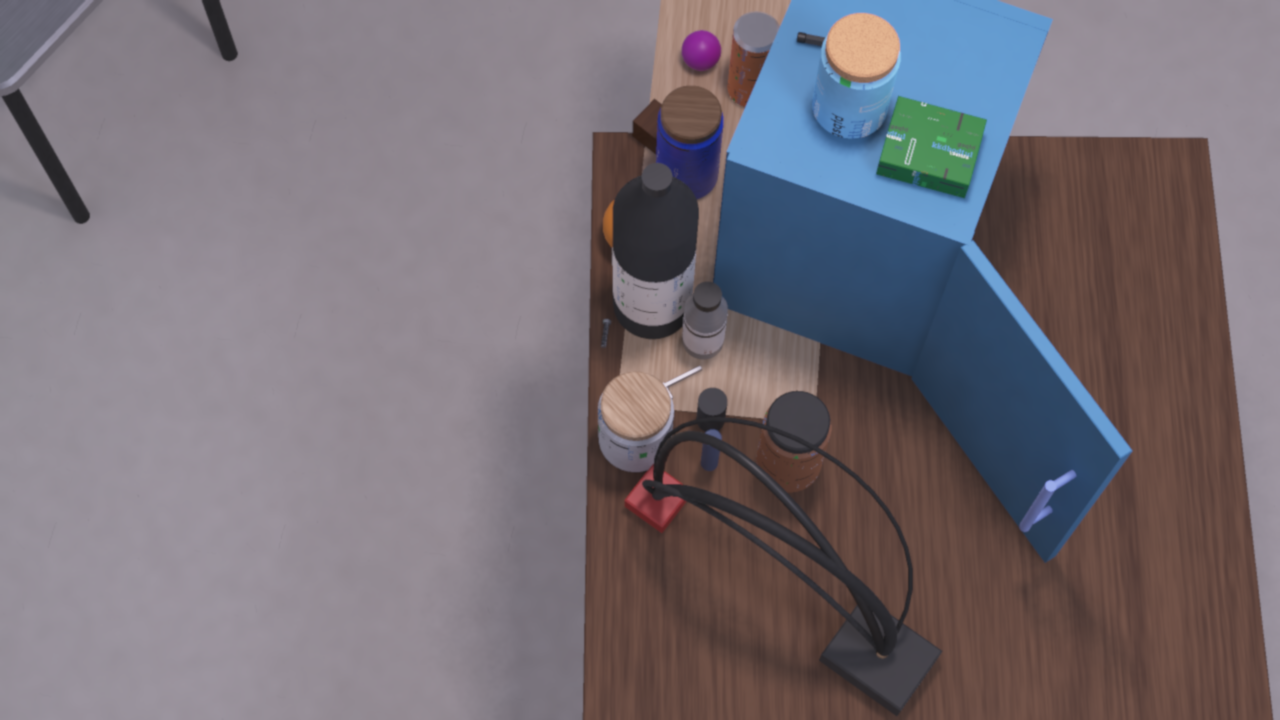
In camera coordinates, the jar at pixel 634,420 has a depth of two hundred five centimetres.
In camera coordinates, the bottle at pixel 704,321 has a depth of two hundred eleven centimetres.
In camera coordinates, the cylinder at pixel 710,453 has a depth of two hundred ten centimetres.
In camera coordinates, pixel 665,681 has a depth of two hundred seven centimetres.
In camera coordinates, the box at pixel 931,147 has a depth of one hundred eighty-seven centimetres.
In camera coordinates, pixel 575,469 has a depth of three hundred thirteen centimetres.
